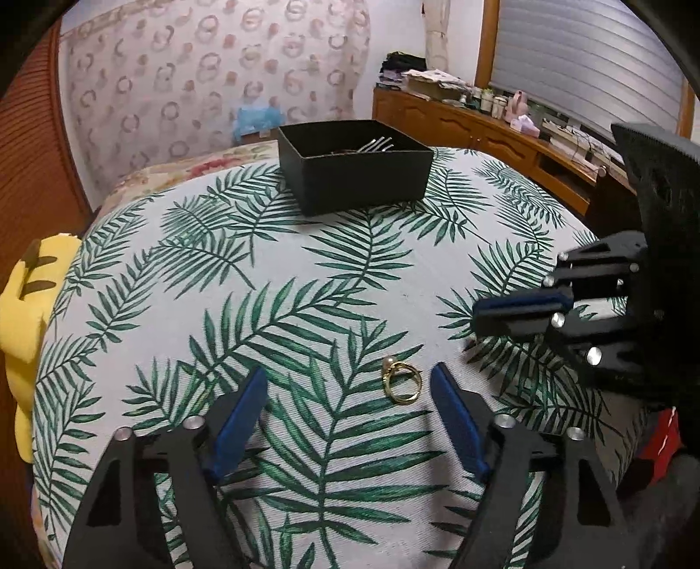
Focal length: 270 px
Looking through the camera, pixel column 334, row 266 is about 189mm away.
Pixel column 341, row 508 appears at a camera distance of 93mm.
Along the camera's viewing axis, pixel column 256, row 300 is 166mm out.
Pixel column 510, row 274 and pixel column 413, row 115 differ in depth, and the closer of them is pixel column 510, row 274.
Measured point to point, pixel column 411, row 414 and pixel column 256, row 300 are 115mm apart.
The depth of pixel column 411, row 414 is 125mm.
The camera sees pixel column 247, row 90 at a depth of 1422mm.
